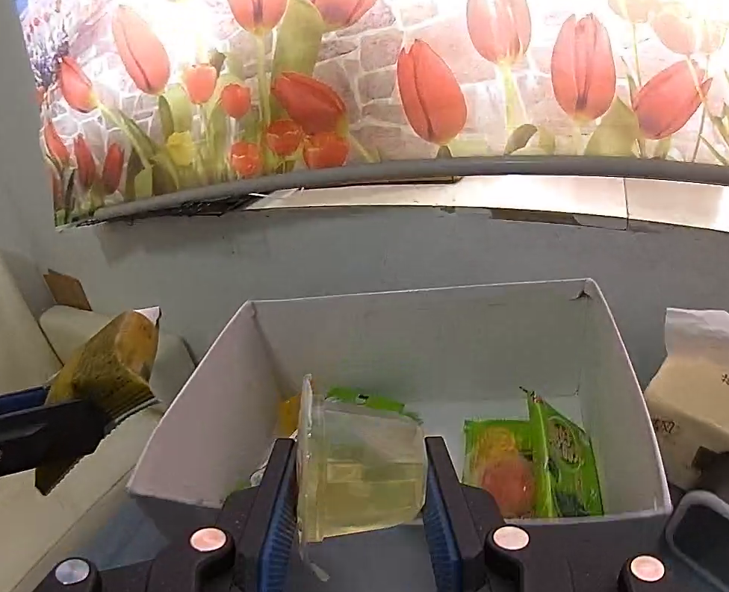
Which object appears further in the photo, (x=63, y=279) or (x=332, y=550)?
(x=63, y=279)

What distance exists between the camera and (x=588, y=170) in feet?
1.235

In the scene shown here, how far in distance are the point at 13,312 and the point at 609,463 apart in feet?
4.362

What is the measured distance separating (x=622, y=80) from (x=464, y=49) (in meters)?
0.142

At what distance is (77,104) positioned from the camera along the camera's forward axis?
1.879 feet

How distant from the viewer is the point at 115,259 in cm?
85.3

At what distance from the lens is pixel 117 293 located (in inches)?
36.12

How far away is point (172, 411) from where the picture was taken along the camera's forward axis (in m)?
0.275

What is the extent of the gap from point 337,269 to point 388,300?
0.772 feet

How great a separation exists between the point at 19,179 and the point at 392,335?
1.134 metres

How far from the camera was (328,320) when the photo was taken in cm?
37.9

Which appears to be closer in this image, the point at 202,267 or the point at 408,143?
the point at 408,143

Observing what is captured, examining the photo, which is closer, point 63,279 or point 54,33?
point 54,33

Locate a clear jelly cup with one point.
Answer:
(358, 478)

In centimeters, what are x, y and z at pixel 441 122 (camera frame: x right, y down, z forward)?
(7.2, -16.6, 41.1)

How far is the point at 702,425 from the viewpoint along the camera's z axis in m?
0.233

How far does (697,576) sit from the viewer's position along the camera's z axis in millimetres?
202

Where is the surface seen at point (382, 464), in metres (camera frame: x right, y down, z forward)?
(0.004, 0.037, 0.096)

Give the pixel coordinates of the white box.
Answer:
(632,384)
